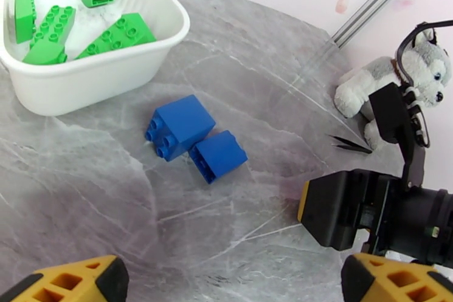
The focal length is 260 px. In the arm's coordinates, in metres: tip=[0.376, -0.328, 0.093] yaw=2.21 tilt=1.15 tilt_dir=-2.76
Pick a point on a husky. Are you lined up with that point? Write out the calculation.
Husky: pixel (396, 75)
Where the gripper would land if lowered straight down: (175, 281)
Gap right in the picture ≈ 0.269 m
Gap up in the picture ≈ 0.267 m
Picture right, in the arm's axes = (cos(yaw), sin(yaw)) = (cos(2.21), sin(2.21)) = (-0.597, 0.803)
Picture up, in the arm's axes = (-sin(yaw), cos(yaw)) = (-0.803, -0.597)
Move = gap right * picture right + gap up * picture up = 0.269 * (-0.597, 0.803) + 0.267 * (-0.803, -0.597) = (-0.375, 0.057) m
Target = tip + move = (0.376, -0.328) + (-0.375, 0.057) = (0.001, -0.271) m
Length of the move = sqrt((-0.375)^2 + 0.057^2) = 0.379 m
Lined up (within 0.02 m)? 0.379 >= 0.02, so no
